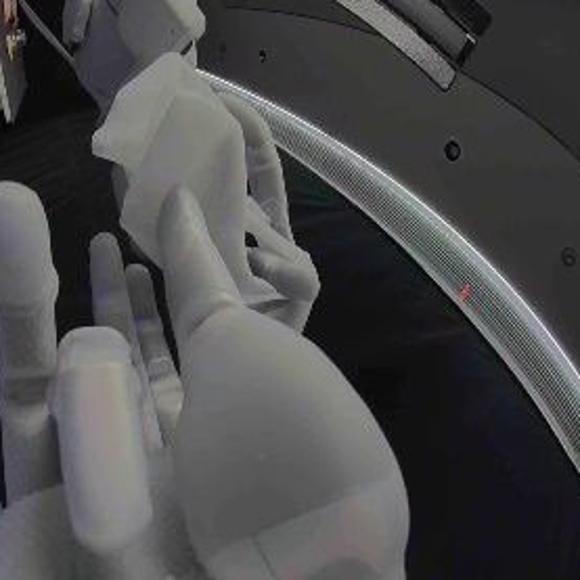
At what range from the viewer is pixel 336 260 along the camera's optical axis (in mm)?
1245

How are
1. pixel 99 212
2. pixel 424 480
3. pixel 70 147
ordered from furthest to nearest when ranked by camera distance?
pixel 70 147 → pixel 99 212 → pixel 424 480

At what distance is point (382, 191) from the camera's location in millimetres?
1464

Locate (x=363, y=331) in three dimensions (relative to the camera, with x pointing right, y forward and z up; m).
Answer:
(0.271, 1.033, -0.119)

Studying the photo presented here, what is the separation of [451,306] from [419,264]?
22.8cm

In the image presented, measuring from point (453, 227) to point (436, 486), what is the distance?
0.92 meters

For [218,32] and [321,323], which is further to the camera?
[218,32]

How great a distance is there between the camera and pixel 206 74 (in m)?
2.20

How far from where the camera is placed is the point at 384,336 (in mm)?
1054

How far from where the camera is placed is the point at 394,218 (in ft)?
4.75

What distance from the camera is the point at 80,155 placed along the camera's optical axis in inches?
49.29

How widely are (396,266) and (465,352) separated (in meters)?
0.46

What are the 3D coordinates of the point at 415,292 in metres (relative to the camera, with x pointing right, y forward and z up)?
(0.595, 1.296, -0.002)

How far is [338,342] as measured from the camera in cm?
96.3

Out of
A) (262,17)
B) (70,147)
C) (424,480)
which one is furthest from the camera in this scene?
(262,17)

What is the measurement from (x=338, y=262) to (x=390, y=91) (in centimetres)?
76.3

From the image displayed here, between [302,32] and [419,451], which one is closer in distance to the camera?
[419,451]

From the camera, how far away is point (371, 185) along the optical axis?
1494mm

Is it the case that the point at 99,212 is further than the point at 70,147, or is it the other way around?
the point at 70,147

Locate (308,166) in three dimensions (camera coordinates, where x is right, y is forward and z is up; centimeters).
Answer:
(13.6, 175.9, 62.5)

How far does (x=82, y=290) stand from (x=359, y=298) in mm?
1015

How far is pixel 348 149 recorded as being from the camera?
154.7cm

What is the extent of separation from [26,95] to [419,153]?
273.5 cm
